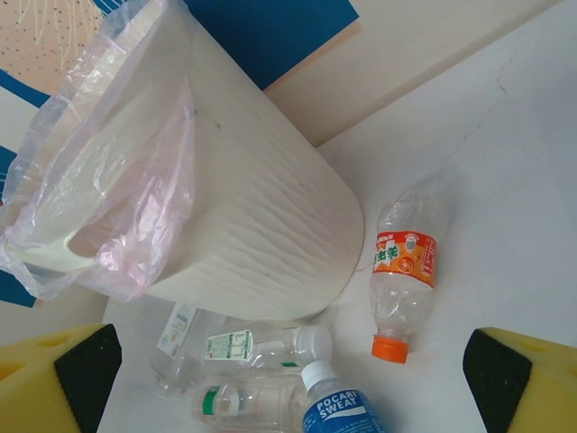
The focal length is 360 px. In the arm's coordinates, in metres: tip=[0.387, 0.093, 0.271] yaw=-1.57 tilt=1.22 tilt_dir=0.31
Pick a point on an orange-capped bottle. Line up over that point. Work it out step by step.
Orange-capped bottle: pixel (404, 271)
Where the gripper would land: (520, 429)
Error right in the image ≈ -0.039 m
Error up in the image ≈ 0.116 m
Image right, in the arm's axes = (cos(yaw), sin(yaw)) = (cos(-1.57), sin(-1.57)) = (0.001, -1.000)
Image up, in the arm's axes = (-sin(yaw), cos(yaw)) = (1.000, 0.001)
Move = error right × image right + error up × image up = -0.039 × (0.001, -1.000) + 0.116 × (1.000, 0.001) = (0.116, 0.039) m
New position = tip + move = (0.387, 0.093) + (0.116, 0.039) = (0.503, 0.132) m
Distance to move = √(0.116² + 0.039²) = 0.122 m
Lined up already (within 0.02 m)? 0.122 ≥ 0.02, so no
